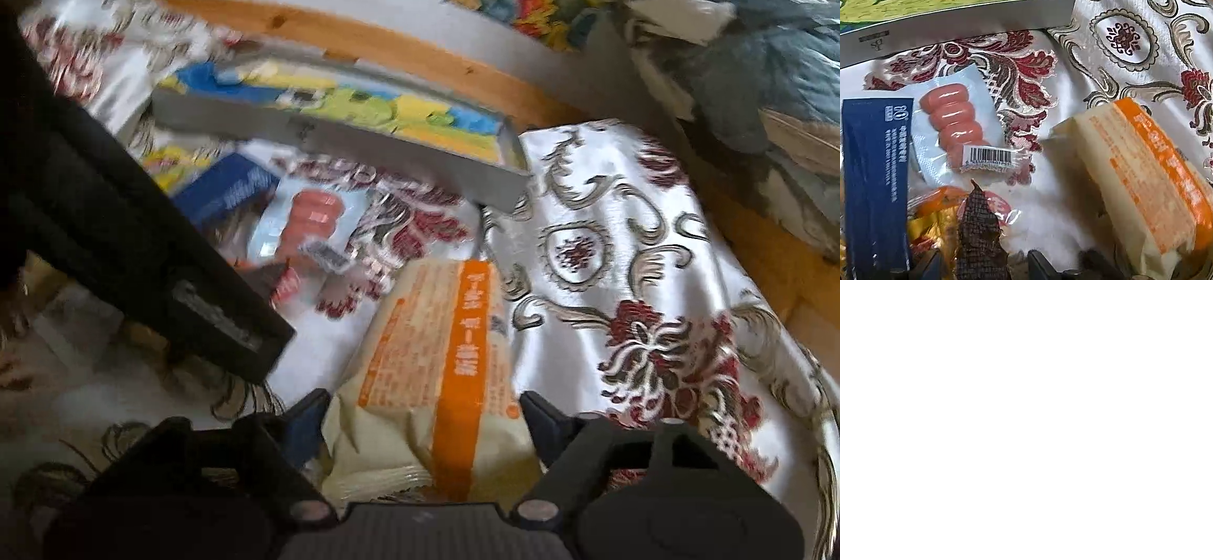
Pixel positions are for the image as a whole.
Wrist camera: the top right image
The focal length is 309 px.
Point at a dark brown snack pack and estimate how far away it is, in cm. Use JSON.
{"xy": [980, 243], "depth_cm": 14.8}
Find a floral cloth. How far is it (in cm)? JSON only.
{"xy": [1167, 38], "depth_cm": 23.1}
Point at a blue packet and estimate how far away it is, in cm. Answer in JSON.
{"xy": [875, 182], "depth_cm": 15.2}
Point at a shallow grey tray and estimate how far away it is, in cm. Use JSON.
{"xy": [883, 40], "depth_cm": 21.0}
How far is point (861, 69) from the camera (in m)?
0.218
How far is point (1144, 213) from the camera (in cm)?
14.1
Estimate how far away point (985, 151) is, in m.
0.201
